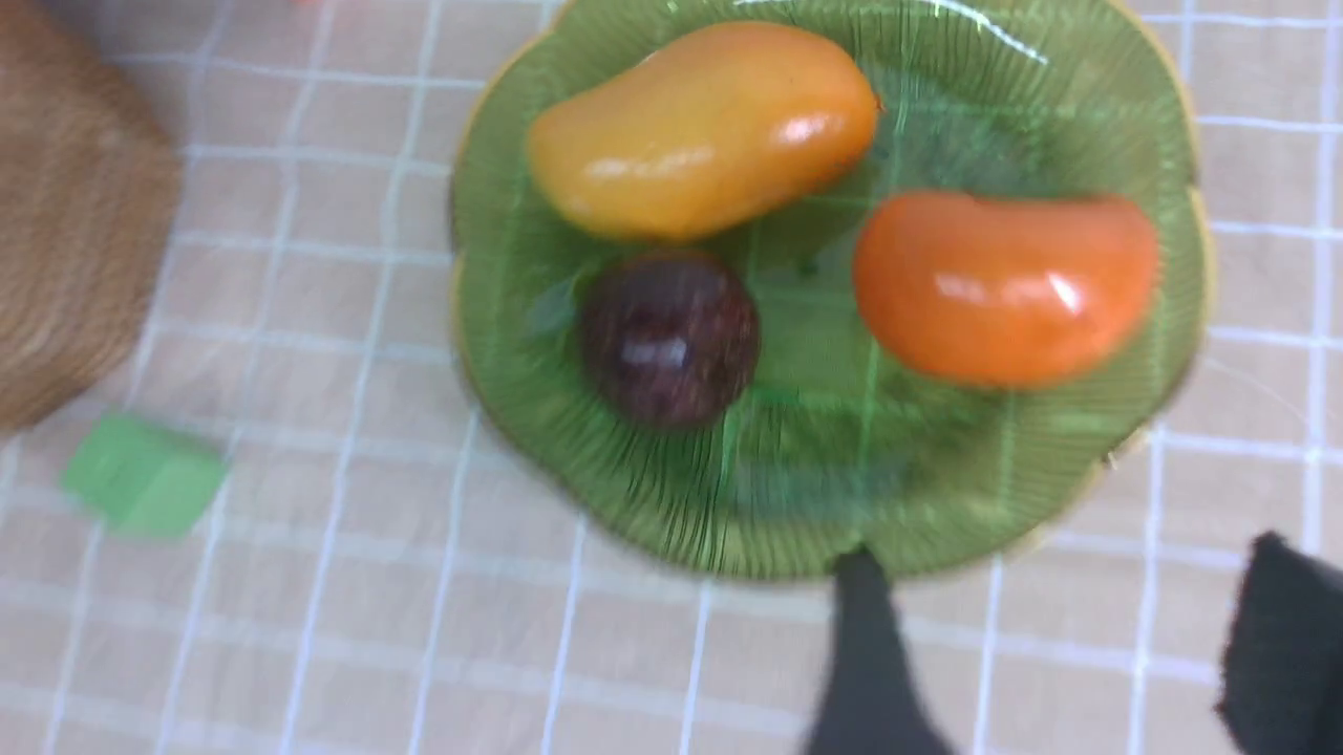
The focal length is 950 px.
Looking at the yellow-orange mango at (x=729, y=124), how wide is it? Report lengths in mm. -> 65
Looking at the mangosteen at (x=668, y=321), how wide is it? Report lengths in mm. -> 59
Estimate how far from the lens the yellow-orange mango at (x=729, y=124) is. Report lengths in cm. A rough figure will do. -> 31
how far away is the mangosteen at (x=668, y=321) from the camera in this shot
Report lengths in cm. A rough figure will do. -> 29
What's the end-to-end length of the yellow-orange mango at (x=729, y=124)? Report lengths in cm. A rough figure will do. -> 11
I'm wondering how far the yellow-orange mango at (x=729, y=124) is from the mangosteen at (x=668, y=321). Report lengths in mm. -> 69
